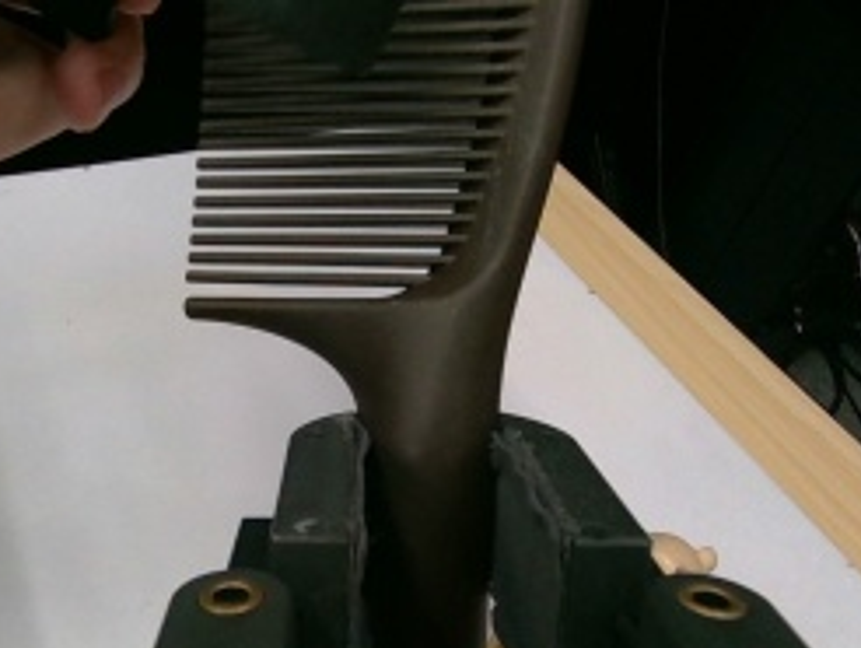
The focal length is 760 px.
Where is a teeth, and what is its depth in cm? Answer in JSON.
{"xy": [348, 159], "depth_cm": 8.5}
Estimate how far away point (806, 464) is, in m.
0.42
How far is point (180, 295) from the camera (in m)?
0.41
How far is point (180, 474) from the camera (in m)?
0.34
